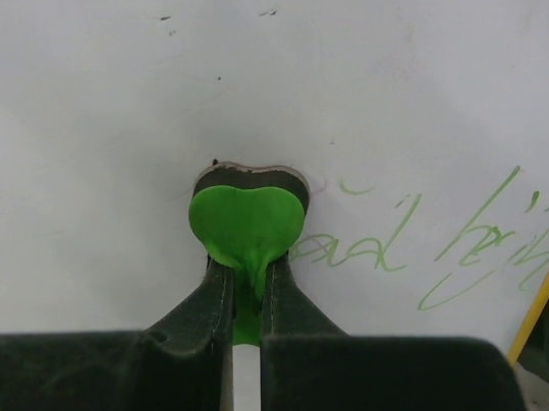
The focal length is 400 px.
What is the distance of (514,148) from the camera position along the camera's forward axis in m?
0.123

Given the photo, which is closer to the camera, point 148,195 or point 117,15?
point 117,15

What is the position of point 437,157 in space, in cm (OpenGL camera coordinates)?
(5.1, 1.5, -12.5)

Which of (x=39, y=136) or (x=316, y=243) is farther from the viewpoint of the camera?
(x=316, y=243)

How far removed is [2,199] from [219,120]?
0.262 feet

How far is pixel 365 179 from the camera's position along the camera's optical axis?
129mm

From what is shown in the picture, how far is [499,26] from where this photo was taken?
101 mm

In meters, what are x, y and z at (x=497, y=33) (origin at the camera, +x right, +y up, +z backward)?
(0.057, 0.044, -0.102)

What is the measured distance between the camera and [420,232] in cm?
14.4

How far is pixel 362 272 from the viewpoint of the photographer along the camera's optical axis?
0.512 feet

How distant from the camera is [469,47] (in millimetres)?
104

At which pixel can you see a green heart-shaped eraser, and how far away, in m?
(246,219), 0.118 m

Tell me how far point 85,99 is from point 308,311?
0.083m

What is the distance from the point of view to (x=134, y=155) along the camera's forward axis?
122mm

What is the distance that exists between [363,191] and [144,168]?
0.071 metres

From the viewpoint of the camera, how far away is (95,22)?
9.8 centimetres

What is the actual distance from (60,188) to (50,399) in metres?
0.116

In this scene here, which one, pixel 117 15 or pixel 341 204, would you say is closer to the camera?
pixel 117 15
